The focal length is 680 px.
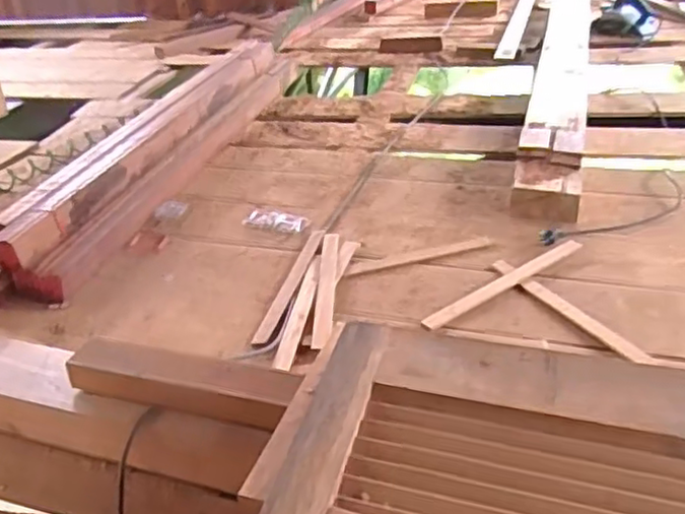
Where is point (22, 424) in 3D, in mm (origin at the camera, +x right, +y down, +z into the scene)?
(-476, 248, 973)

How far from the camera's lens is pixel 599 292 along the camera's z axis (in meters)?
1.28

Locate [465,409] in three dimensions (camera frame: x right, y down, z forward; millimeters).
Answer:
(134, 169, 766)

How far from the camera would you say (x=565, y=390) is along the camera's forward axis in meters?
0.77

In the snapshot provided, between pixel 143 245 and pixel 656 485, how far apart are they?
1.09 m

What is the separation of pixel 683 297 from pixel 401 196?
0.60 m

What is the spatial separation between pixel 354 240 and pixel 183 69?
5.397ft

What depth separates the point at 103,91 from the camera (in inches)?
99.54

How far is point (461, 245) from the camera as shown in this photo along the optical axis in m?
1.39

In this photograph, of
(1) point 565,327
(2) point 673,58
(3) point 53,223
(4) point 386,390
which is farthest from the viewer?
(2) point 673,58

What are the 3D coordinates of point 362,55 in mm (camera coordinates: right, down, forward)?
(73, -777, 2626)

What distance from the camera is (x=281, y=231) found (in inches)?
58.85

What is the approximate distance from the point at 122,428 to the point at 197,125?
1154mm

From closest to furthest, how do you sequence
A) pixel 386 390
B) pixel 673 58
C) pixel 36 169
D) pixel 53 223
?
pixel 386 390, pixel 53 223, pixel 36 169, pixel 673 58

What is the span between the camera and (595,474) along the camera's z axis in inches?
27.46

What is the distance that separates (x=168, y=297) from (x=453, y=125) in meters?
1.08

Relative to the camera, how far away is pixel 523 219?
4.810 ft

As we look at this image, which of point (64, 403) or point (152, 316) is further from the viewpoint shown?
point (152, 316)

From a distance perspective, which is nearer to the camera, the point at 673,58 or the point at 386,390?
the point at 386,390

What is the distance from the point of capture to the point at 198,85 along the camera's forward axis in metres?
2.03

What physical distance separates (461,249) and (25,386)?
83.9 centimetres

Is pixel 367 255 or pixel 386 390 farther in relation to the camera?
pixel 367 255

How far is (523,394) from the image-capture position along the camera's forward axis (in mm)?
768
